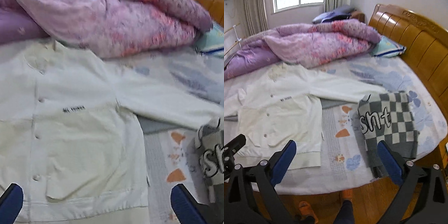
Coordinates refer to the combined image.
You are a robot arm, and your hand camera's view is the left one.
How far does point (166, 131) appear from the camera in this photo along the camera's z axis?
56.0 cm

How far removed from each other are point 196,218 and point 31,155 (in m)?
0.426

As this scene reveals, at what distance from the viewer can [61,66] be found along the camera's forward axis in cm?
64.5

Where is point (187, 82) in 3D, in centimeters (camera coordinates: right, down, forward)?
(32.5, -13.2, 74.5)

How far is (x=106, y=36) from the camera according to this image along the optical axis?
721mm

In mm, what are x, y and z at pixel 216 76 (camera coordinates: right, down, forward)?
(538, -197, 837)

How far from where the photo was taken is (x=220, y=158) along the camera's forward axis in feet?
1.354

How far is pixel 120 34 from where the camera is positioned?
0.726 metres

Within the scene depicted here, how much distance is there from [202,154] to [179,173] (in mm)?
84

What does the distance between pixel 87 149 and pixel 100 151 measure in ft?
0.114

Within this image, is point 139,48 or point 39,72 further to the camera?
point 139,48

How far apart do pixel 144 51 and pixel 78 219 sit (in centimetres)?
70.5

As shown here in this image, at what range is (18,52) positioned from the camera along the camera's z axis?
68.6cm

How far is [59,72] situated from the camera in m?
0.621

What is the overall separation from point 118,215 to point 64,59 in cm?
56.0

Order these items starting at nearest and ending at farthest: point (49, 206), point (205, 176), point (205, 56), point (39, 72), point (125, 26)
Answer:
point (49, 206) → point (205, 176) → point (39, 72) → point (125, 26) → point (205, 56)

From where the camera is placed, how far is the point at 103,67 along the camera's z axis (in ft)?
2.205

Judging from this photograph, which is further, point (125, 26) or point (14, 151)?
point (125, 26)

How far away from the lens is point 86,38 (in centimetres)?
71.6

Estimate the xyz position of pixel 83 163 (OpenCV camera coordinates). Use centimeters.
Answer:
(-6.9, 12.5, 43.8)

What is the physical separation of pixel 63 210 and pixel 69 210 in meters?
0.014

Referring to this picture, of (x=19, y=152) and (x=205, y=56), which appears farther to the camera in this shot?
(x=205, y=56)

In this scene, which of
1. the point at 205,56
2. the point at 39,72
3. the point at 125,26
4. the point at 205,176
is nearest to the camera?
the point at 205,176
